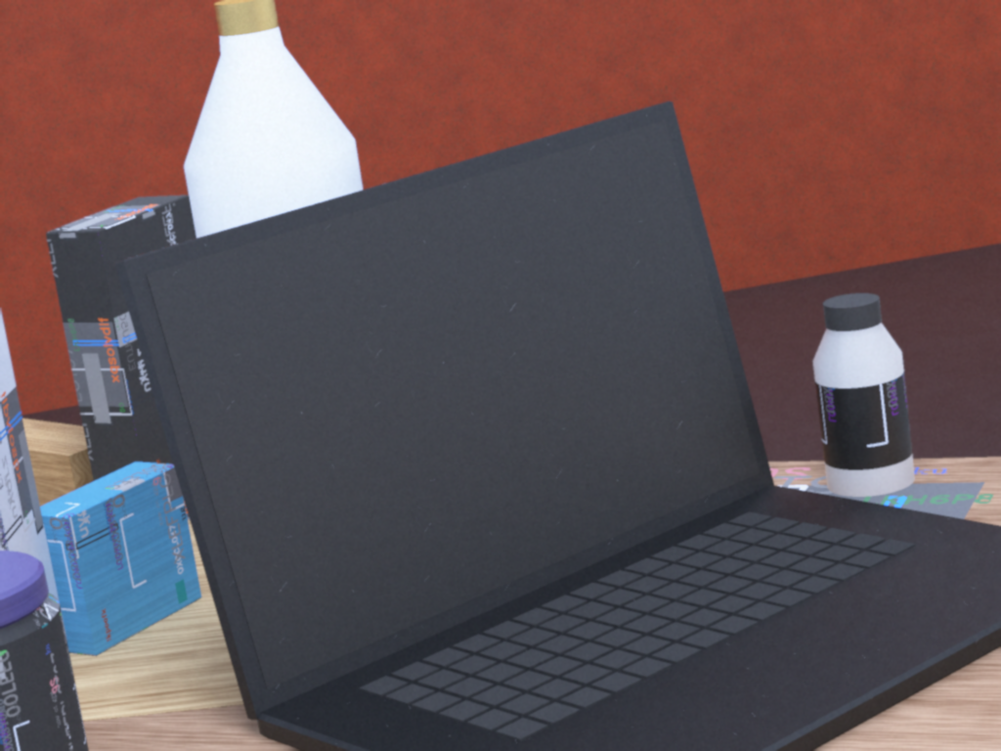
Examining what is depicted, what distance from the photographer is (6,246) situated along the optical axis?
4715 millimetres

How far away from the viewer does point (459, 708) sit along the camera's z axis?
108.1cm

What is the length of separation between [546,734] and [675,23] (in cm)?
387.5

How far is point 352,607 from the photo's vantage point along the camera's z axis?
1.149m

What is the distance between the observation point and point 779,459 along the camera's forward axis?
12.547 ft

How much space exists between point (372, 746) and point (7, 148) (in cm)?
376.9

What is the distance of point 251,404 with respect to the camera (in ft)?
3.689

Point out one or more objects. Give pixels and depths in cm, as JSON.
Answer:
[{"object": "bottle", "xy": [862, 401], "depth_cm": 130.8}, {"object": "box", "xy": [120, 555], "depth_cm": 126.2}]

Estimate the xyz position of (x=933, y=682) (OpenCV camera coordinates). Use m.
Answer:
(0.187, 0.133, 1.062)

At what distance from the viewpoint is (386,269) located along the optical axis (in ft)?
3.866

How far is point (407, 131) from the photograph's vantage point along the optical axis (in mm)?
4780

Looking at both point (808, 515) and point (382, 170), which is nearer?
point (808, 515)

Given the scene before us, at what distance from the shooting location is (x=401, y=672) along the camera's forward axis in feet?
3.719

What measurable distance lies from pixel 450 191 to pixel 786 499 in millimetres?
253

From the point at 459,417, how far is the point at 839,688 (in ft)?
0.824

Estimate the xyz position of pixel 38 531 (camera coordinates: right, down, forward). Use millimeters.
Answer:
(-232, 78, 1233)

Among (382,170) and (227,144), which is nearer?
(227,144)

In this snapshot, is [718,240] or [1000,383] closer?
[1000,383]
